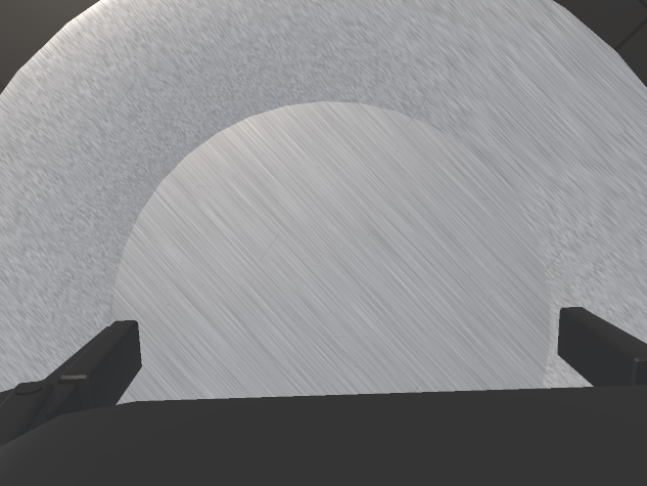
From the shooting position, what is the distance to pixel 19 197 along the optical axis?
0.164 m

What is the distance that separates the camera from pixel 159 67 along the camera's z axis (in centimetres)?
17.2

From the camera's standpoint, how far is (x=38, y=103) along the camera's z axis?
0.165 metres

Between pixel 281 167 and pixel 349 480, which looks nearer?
pixel 349 480

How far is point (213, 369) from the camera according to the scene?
0.170 meters

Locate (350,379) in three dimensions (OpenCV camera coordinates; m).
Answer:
(0.008, 0.041, 0.172)

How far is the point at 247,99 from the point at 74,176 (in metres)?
0.057

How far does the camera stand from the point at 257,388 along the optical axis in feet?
0.559

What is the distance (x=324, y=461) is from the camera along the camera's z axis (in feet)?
0.131

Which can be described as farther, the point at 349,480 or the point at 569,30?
the point at 569,30

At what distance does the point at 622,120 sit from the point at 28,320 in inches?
7.37

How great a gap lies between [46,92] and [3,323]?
0.224 ft

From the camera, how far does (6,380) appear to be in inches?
6.26

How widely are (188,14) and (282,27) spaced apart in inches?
1.13

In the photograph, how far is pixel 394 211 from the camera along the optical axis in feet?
0.585

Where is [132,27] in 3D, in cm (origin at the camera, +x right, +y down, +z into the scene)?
(-5.8, -6.5, 17.0)

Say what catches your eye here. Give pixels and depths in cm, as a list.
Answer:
- plate [315, 188]: 17.8 cm
